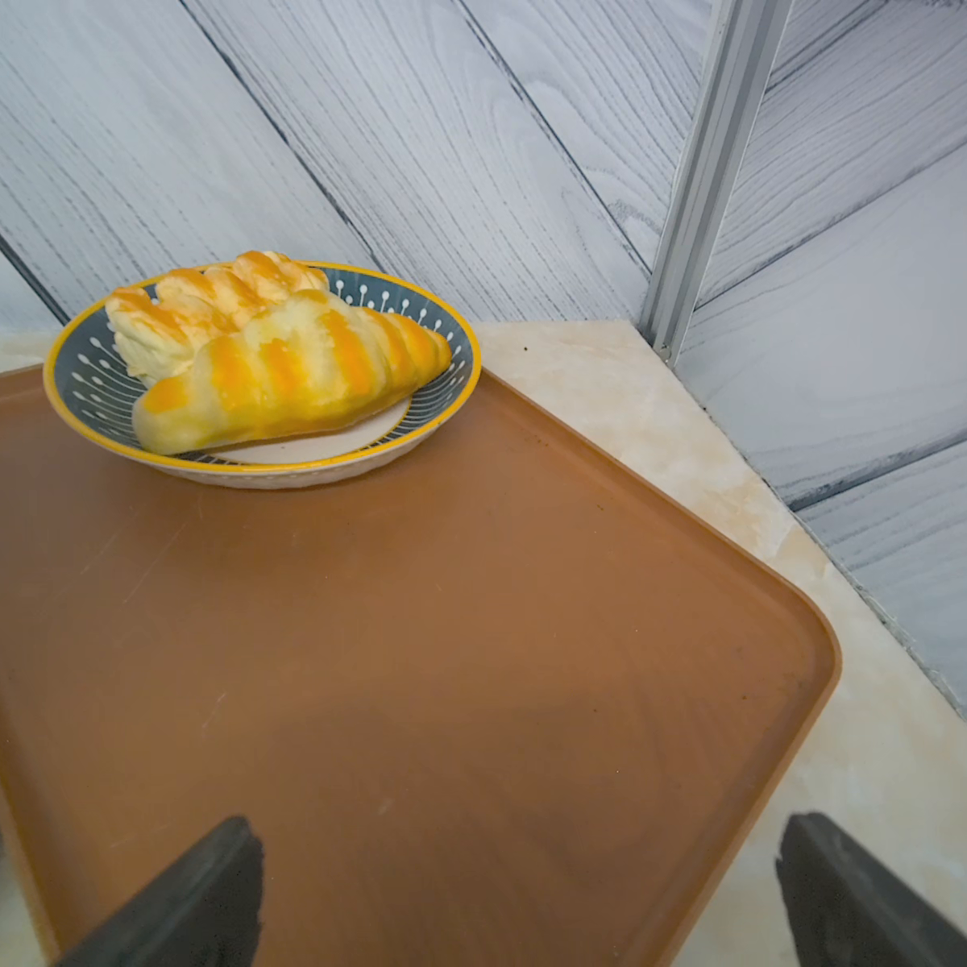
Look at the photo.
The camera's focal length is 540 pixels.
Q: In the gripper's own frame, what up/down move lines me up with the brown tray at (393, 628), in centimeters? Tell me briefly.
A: Move the gripper 4.6 centimeters down.
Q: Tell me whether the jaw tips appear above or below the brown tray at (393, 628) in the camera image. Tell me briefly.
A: The jaw tips appear below the brown tray at (393, 628) in the camera image.
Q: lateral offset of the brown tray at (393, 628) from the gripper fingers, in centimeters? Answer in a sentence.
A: I need to move sideways to line up with the brown tray, and the move is 5.4 centimeters left.
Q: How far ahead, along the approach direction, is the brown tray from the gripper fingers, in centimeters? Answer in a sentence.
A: Counting only the direction the gripper points, the brown tray is ahead of the jaw tips by 11.1 centimeters.
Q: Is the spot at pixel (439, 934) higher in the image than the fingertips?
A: No.
